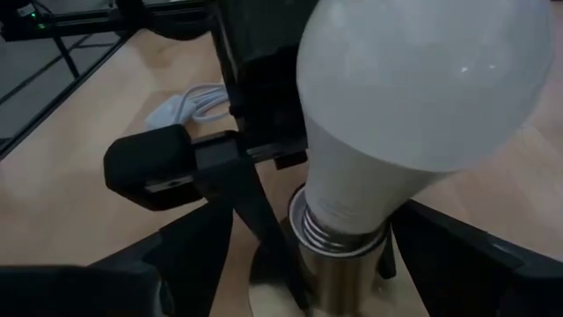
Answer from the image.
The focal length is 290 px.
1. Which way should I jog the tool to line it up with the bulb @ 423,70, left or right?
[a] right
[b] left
[a] right
